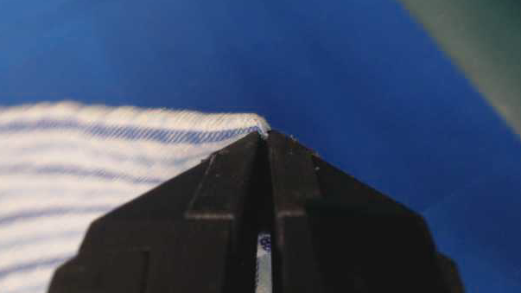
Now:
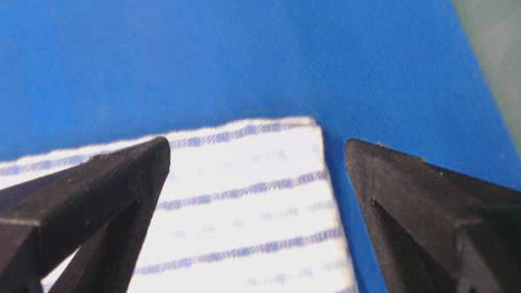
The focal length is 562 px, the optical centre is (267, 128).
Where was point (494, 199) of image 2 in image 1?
on the gripper
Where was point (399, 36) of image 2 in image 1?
out of view
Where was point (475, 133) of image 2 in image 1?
[392, 17]
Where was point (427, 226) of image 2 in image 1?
on the gripper
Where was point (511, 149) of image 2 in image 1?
[420, 20]
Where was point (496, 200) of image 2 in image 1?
on the gripper
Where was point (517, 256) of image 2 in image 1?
on the gripper
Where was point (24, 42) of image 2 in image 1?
[79, 38]
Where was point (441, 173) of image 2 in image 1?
on the gripper
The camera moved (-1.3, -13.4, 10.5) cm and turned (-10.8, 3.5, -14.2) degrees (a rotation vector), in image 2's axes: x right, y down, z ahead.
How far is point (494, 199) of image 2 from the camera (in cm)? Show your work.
Match in image 1: it moves with the camera, so can't triangulate
Depth by eye: about 9.3 cm
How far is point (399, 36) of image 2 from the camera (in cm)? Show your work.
Match in image 1: out of view, so can't triangulate
Depth by eye: about 29.7 cm
